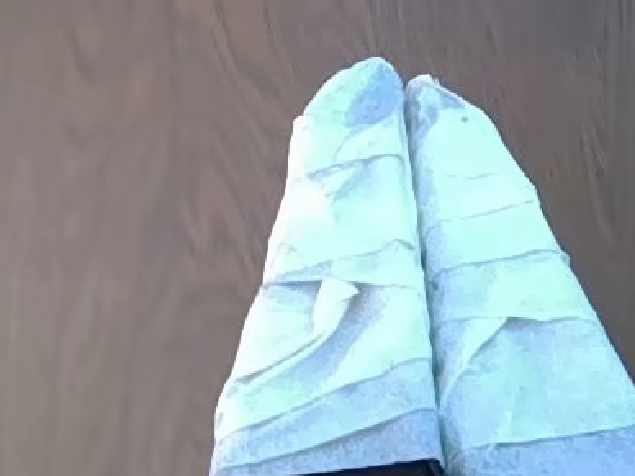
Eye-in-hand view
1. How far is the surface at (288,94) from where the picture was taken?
About 26 inches from the camera.
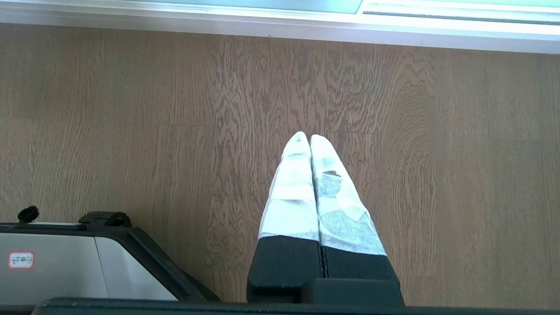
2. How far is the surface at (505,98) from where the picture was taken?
About 27 inches from the camera.
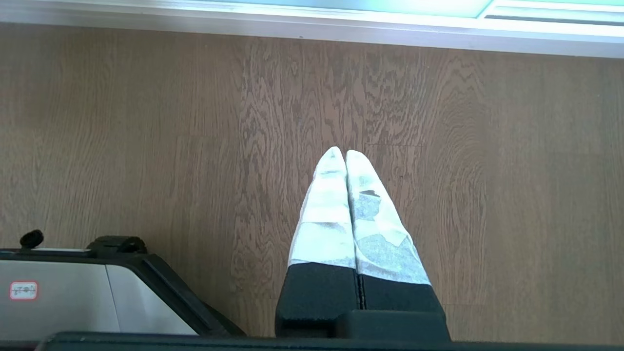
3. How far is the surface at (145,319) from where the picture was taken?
About 17 inches from the camera.
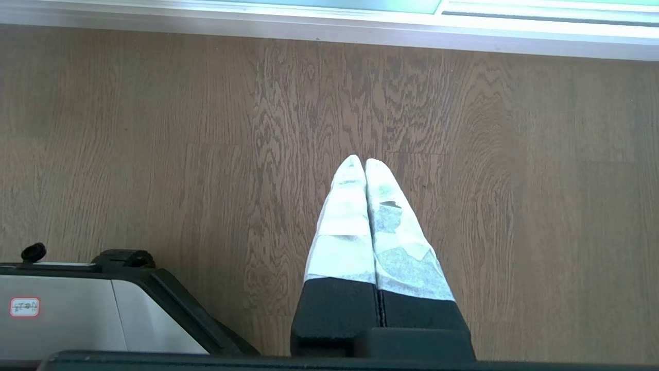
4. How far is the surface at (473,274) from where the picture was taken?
About 25 inches from the camera.
